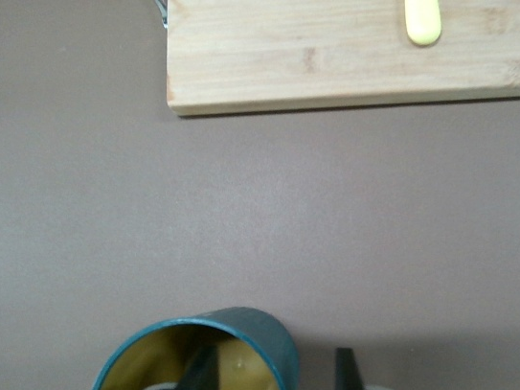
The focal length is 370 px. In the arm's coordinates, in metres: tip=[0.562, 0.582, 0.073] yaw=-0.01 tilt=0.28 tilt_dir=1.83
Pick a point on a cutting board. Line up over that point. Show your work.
Cutting board: at (239, 55)
Spot straight below the gripper: (278, 366)
Gap right in the image ≈ -0.034 m
Gap up in the image ≈ 0.195 m
Image right, in the arm's axes = (cos(yaw), sin(yaw)) = (cos(-0.01), sin(-0.01)) = (1.000, -0.010)
Image up, in the arm's axes = (-sin(yaw), cos(yaw)) = (0.010, 1.000)
Move = gap right × image right + gap up × image up = -0.034 × (1.000, -0.010) + 0.195 × (0.010, 1.000) = (-0.032, 0.195) m
Goal = tip + move = (0.562, 0.582) + (-0.032, 0.195) = (0.530, 0.777) m
Length of the move = √((-0.032)² + 0.195²) = 0.198 m
Lined up to begin with (within 0.02 m)? 0.198 ≥ 0.02, so no
